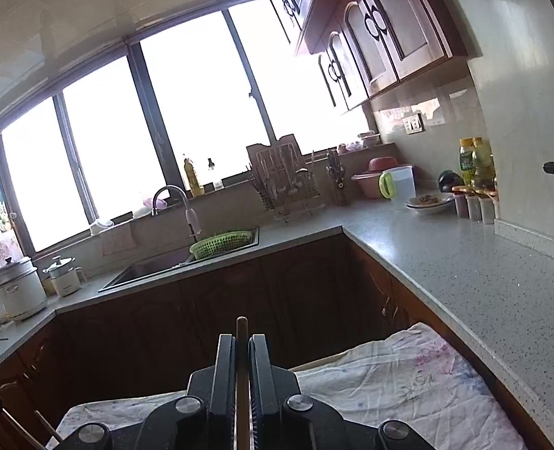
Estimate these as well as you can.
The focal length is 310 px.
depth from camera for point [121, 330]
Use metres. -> 1.181 metres.
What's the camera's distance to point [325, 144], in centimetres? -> 173.9 centimetres.
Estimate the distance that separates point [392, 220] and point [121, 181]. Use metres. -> 1.538 metres.
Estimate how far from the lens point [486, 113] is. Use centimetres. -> 56.7 centimetres.
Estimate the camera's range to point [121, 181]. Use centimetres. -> 173.6 centimetres.
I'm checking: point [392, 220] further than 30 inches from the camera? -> Yes.
